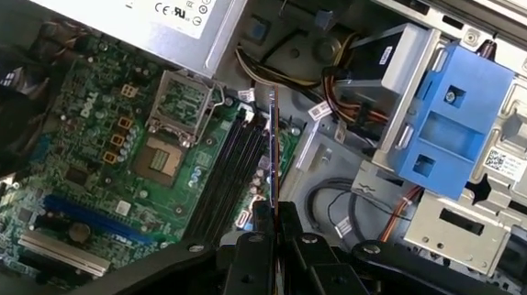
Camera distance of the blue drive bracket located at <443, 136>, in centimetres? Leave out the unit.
21

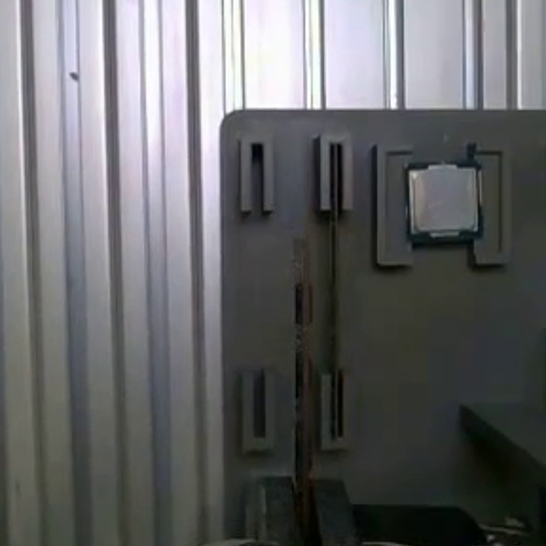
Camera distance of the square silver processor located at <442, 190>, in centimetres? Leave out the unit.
35

